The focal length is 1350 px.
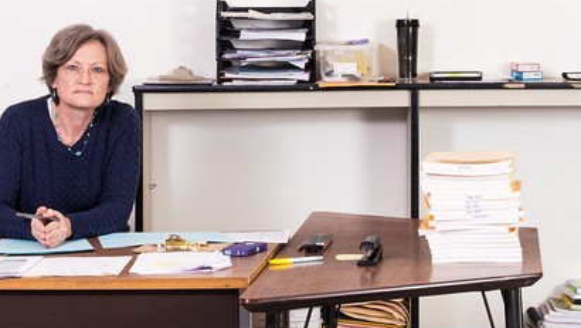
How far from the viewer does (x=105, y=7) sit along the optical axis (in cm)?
549

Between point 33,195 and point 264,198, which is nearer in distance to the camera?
point 33,195

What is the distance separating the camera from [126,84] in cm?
552

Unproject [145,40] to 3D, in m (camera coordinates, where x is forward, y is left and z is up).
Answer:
(5.49, 0.59, 0.50)

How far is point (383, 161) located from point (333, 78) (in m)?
0.56

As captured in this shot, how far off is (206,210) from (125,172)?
1227 mm

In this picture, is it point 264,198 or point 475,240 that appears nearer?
point 475,240

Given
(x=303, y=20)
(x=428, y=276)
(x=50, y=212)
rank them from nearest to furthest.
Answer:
(x=428, y=276), (x=50, y=212), (x=303, y=20)

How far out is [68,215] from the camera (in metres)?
4.36

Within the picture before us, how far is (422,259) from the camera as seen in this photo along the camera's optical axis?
12.1 ft

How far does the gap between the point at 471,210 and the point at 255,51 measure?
175 centimetres

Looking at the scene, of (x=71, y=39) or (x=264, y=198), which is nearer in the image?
(x=71, y=39)

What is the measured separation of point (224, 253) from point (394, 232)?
619mm

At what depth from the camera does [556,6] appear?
544cm

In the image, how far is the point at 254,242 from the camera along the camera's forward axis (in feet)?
12.9

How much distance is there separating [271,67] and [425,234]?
155 centimetres

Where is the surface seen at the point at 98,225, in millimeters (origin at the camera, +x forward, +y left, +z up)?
(4208, 595, -189)

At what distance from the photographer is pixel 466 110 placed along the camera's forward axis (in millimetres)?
5497

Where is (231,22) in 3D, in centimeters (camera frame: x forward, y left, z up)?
(511, 22, 54)

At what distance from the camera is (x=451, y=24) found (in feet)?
17.9

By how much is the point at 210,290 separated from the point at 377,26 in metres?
2.23

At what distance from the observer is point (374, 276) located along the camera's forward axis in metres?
3.44

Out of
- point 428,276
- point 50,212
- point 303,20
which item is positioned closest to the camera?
point 428,276
